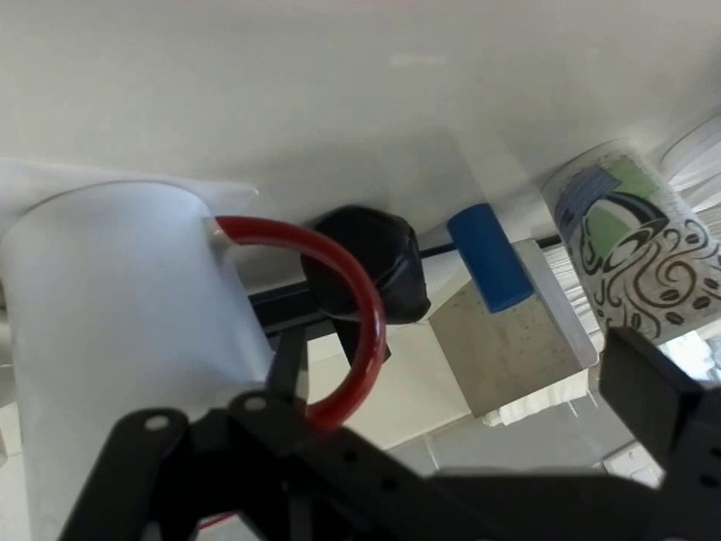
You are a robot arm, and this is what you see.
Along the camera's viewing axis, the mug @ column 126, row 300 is 15.9 cm out.
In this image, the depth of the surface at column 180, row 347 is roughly 15.6 cm.
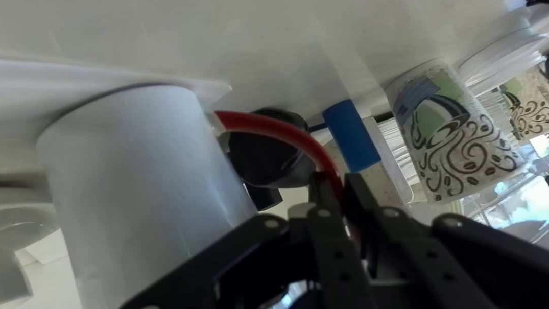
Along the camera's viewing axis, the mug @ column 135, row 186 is 14.0 cm out.
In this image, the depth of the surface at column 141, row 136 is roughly 14.7 cm.
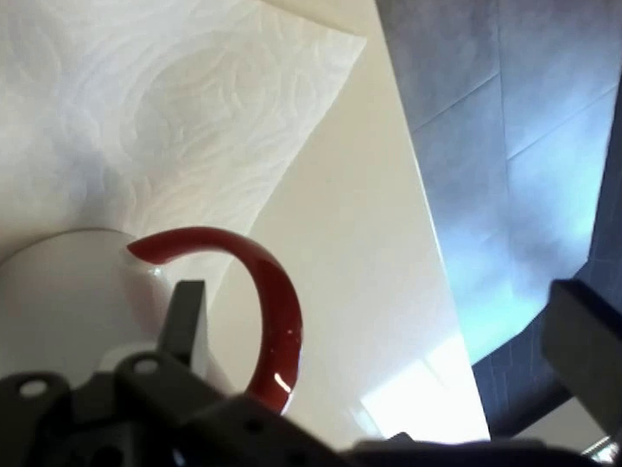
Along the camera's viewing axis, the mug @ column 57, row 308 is 17.9 cm out.
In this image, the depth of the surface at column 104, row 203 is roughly 20.7 cm.
